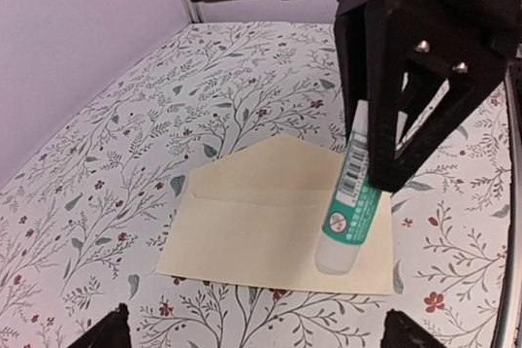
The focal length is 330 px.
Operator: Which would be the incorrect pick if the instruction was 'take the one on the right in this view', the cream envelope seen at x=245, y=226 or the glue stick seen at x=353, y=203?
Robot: the cream envelope
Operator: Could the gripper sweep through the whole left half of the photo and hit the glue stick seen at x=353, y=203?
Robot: no
